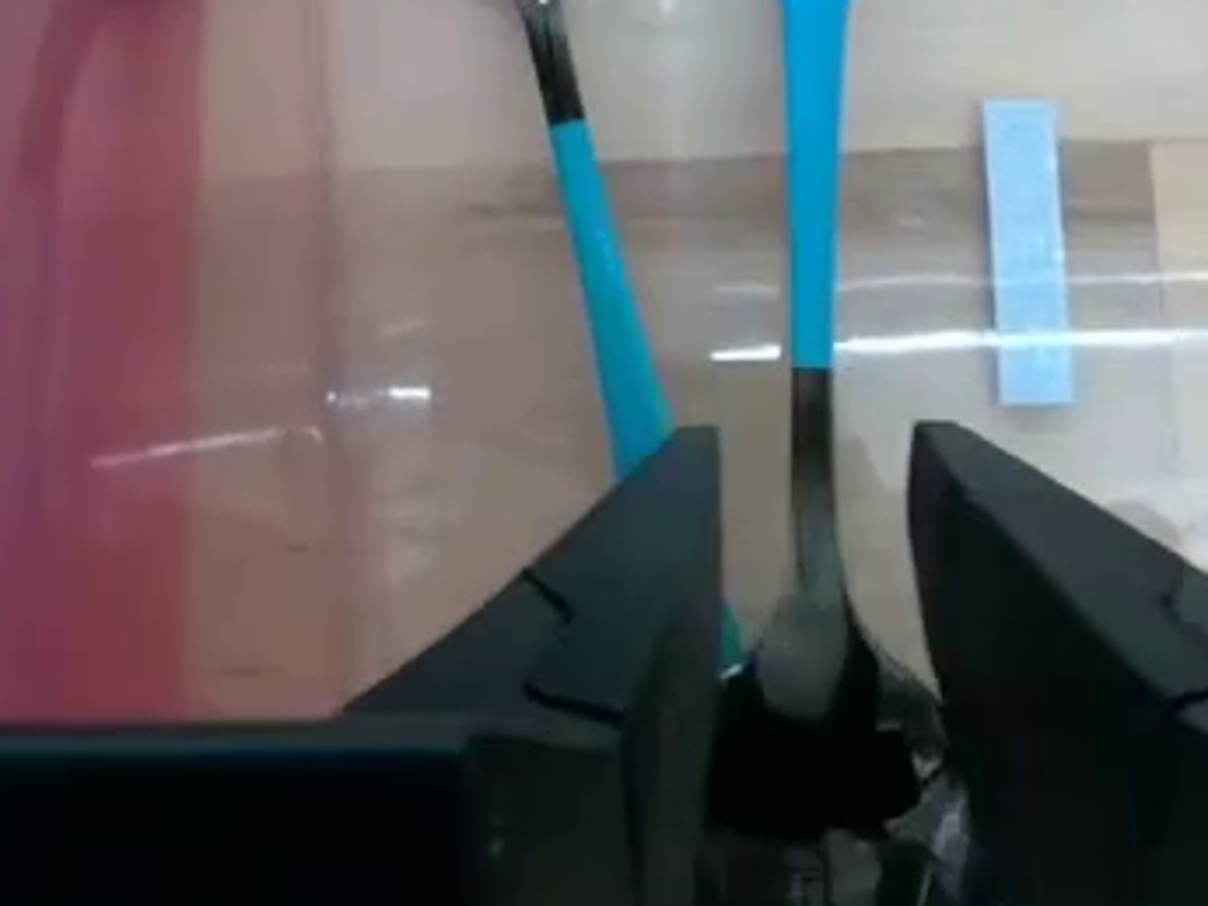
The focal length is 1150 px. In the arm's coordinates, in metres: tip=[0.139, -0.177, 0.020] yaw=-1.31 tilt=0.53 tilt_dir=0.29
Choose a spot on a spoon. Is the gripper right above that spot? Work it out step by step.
Spoon: pixel (800, 89)
Where the gripper would land: (820, 499)
Offset right in the image ≈ -0.002 m
Offset up in the image ≈ 0.052 m
Image right, in the arm's axes = (cos(yaw), sin(yaw)) = (cos(-1.31), sin(-1.31)) = (0.258, -0.966)
Image up, in the arm's axes = (-sin(yaw), cos(yaw)) = (0.966, 0.258)
Move = offset right · image right + offset up · image up = -0.002 · (0.258, -0.966) + 0.052 · (0.966, 0.258) = (0.050, 0.015) m
Goal = tip + move = (0.139, -0.177) + (0.050, 0.015) = (0.189, -0.162) m
Length of the move = √(0.050² + 0.015²) = 0.052 m
Lined up (within 0.02 m)? 0.052 ≥ 0.02, so no
